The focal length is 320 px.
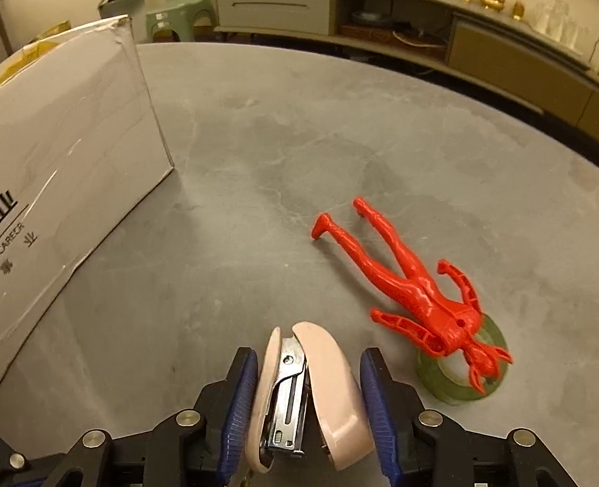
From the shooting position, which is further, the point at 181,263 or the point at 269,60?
the point at 269,60

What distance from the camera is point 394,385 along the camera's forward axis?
0.09 m

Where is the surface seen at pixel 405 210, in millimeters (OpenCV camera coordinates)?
(65, -21, 191)

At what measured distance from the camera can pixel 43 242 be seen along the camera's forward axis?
13.9cm

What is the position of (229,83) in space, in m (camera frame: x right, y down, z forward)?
(-0.073, -0.168, 0.303)

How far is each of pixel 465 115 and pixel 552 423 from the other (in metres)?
0.27

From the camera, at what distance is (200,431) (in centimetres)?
6.8

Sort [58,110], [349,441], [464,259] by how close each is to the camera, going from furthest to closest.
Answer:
[464,259] > [58,110] > [349,441]

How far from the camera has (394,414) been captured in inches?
2.95

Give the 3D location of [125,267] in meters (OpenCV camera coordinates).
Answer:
(-0.102, 0.012, 0.170)

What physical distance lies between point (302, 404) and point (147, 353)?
3.31 inches

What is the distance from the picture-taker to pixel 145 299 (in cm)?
15.7

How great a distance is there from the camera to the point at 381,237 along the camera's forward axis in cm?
17.8

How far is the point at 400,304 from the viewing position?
13.7 centimetres

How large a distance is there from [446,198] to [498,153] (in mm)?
94

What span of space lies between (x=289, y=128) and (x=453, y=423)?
0.751ft

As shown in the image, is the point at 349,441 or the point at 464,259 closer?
the point at 349,441

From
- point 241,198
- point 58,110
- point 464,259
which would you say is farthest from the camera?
point 241,198

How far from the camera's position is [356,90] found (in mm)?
285

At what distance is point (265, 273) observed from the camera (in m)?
0.17

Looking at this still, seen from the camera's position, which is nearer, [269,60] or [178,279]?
[178,279]

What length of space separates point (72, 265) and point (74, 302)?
0.02m

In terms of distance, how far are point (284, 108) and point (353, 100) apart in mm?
63
